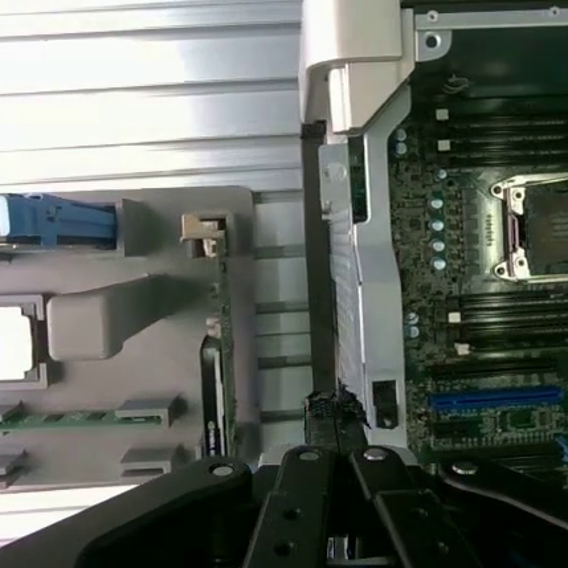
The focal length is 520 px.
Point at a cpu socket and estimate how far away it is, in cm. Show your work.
Pixel: (563, 217)
Opposite edges: (558, 174), (562, 281)
Size in the image = √((562 - 558)² + (281 - 174)²) = 107 px
True size ≈ 7.4 cm
Distance = focal length × true size / size in the image = 520 × 7.4 / 107 = 36.0 cm
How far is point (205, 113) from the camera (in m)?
0.37
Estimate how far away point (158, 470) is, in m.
0.35
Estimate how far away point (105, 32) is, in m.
0.36
